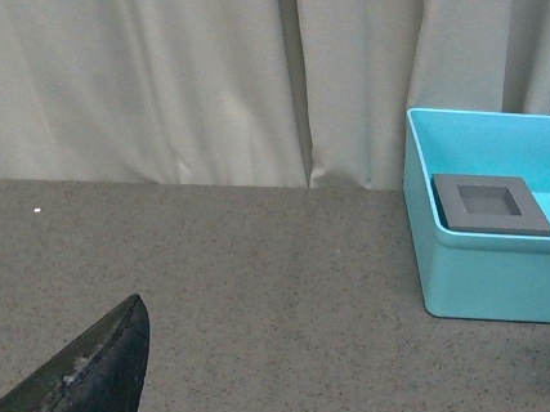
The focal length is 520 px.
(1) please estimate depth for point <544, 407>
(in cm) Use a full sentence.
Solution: The range from the camera to point <544, 407> is 37.4 cm.
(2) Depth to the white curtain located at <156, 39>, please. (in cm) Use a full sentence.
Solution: The camera is separated from the white curtain located at <156, 39> by 55.4 cm.
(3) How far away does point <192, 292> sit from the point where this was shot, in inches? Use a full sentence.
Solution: From the viewpoint of this photo, point <192, 292> is 19.2 in away.
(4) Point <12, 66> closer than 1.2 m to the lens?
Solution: yes
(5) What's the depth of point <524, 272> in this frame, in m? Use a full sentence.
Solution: The camera is separated from point <524, 272> by 0.405 m.
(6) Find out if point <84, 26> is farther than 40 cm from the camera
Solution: yes
